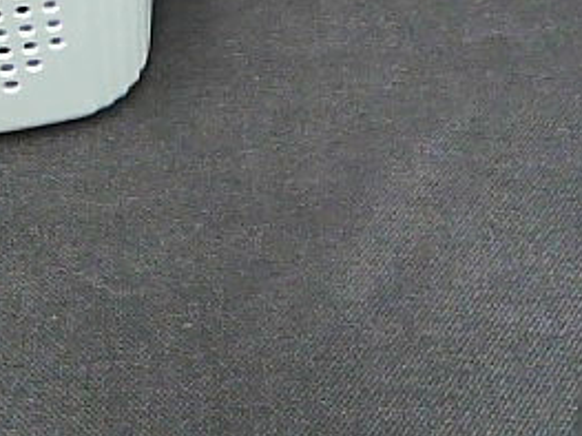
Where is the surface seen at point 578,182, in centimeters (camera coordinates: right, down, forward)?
(10.9, -1.4, 42.8)

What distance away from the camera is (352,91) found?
448 mm

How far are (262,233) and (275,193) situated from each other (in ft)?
0.060

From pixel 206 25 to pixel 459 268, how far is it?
0.500 ft

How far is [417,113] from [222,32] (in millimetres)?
91

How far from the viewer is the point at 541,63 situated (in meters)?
0.461

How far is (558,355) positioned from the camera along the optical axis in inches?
15.27

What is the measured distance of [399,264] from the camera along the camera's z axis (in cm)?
40.5

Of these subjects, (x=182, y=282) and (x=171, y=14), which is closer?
(x=182, y=282)

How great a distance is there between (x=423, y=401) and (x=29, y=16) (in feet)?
0.612

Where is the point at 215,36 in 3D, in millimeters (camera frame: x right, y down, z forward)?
(-32, -78, 462)

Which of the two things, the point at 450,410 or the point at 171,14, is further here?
the point at 171,14

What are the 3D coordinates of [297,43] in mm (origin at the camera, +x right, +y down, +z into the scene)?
(3, -74, 462)

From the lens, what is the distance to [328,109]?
442 mm

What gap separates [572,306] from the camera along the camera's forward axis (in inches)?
15.69

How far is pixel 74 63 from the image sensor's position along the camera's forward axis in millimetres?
399

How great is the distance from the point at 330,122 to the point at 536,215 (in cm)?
8.5

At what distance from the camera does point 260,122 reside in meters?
0.437

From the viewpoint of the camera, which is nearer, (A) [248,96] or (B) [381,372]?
(B) [381,372]

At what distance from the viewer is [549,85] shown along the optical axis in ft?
1.491

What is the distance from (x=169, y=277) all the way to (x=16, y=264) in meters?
0.057
